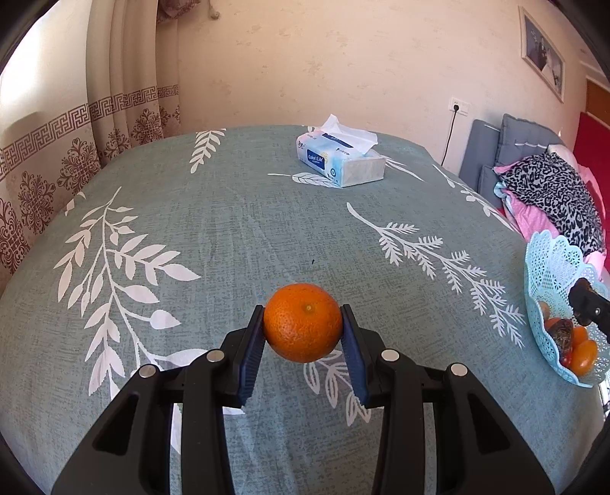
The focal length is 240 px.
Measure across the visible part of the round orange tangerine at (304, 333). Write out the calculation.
Real size ≈ 3.9 cm
Edges: (294, 283), (310, 362)
Apparent size = √((310 − 294)² + (362 − 283)²) = 81 px
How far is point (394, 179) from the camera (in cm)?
35.9
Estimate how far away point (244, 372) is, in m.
0.07
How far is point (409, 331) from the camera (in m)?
0.17
